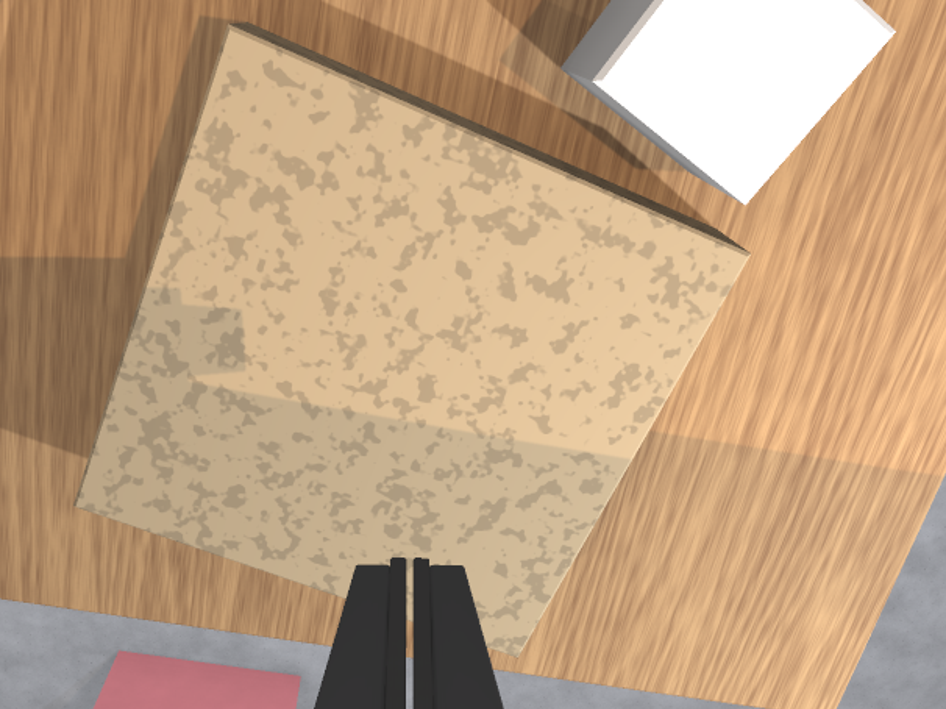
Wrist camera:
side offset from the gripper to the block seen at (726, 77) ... 2 inches right
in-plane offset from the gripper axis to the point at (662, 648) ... 3 inches right / 4 inches down
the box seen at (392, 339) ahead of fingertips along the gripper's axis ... 4 inches
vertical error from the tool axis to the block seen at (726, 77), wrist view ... 2 inches up
